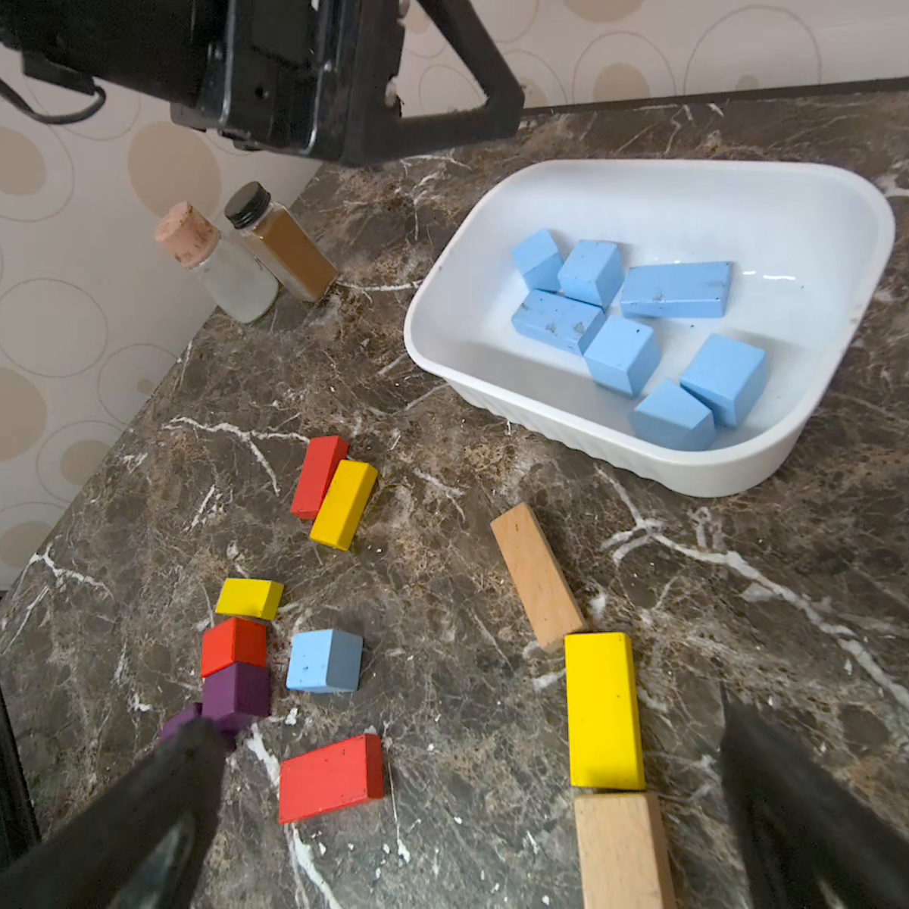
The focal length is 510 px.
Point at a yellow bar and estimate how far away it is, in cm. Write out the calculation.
Location: (605, 749)
Edges: (568, 713), (637, 710)
Span in pixels = sqrt((637 - 568)^2 + (713 - 710)^2) = 69 px
Physical span ≈ 3.1 cm
Depth = focal length * physical span / span in pixels = 510 * 3.1 / 69 = 22.9 cm
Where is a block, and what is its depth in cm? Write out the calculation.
Location: (540, 582)
Edges: (507, 512), (564, 637)
Span in pixels = sqrt((564 - 507)^2 + (637 - 512)^2) = 137 px
Physical span ≈ 7.3 cm
Depth = focal length * physical span / span in pixels = 510 * 7.3 / 137 = 27.2 cm
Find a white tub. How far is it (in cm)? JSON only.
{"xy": [802, 225], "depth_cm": 26.8}
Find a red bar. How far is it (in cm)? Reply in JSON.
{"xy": [328, 449], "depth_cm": 39.7}
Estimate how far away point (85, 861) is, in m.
0.06
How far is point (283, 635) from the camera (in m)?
0.36
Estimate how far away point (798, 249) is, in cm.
28.0
